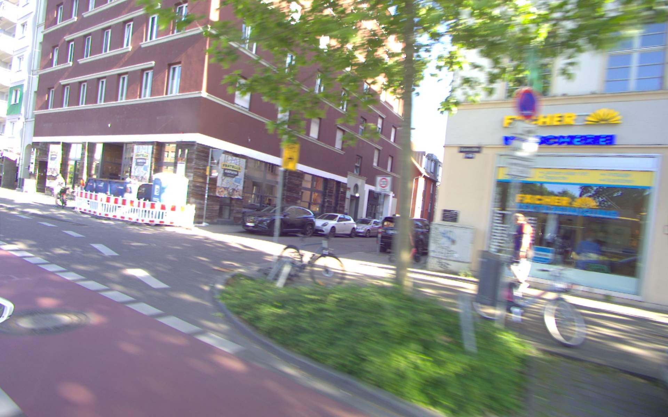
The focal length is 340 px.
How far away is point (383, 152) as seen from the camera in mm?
35297

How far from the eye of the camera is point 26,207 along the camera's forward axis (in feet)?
56.1

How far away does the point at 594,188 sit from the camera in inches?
340

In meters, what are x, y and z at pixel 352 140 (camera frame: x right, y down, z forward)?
(0.38, -1.64, 7.54)

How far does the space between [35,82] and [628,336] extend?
39840mm

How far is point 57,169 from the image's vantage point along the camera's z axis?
24.9m

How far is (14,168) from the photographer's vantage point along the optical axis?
31714 millimetres

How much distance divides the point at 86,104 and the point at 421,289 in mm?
25729

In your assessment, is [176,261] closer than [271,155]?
Yes

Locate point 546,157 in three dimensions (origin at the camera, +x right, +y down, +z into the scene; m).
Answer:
(5.66, -1.56, 9.21)

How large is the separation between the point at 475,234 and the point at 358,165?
22.4 meters

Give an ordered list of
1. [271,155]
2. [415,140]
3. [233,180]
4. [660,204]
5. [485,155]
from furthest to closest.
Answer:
[271,155]
[233,180]
[485,155]
[660,204]
[415,140]

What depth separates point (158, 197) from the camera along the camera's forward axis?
1708 centimetres

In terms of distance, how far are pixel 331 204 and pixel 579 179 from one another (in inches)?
792

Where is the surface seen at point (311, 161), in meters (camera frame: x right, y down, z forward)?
(-1.74, -3.93, 24.99)

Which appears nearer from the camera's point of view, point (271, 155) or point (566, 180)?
point (566, 180)

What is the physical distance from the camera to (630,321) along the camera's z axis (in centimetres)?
668

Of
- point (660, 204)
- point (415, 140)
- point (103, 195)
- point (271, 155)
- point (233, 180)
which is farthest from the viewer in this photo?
point (271, 155)

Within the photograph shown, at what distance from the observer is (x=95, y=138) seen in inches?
875

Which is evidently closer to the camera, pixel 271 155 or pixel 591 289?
pixel 591 289

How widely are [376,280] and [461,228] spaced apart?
132 inches

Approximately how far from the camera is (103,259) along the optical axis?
7.24m

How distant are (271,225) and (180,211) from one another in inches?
159
